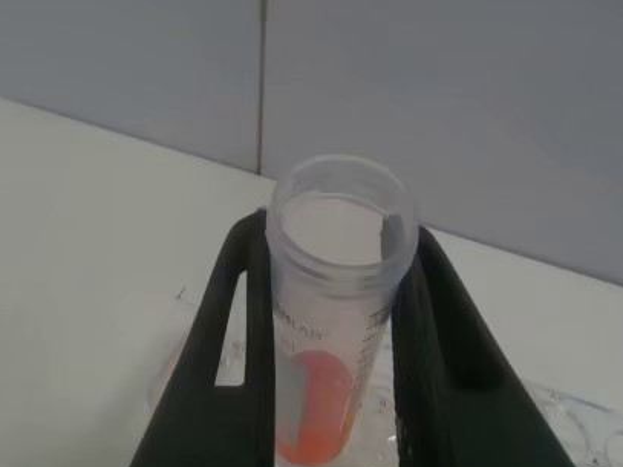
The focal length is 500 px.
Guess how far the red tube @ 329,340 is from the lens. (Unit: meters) 0.115 m.
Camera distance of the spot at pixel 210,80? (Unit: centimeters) 41.6 cm.
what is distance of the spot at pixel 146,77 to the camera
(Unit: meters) 0.436 m.
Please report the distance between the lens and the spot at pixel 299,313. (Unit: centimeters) 11.2 cm.
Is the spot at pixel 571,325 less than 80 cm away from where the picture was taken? Yes.
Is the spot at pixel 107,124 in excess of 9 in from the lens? Yes.
